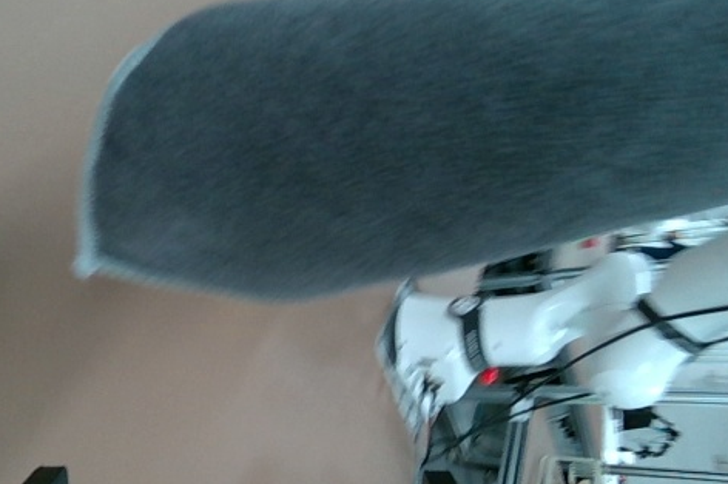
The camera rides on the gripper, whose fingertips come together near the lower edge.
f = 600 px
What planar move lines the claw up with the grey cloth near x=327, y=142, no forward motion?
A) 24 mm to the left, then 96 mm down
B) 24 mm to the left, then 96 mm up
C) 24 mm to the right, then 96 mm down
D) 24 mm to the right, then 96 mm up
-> D) 24 mm to the right, then 96 mm up
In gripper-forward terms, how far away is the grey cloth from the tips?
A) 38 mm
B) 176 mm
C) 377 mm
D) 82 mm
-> A) 38 mm
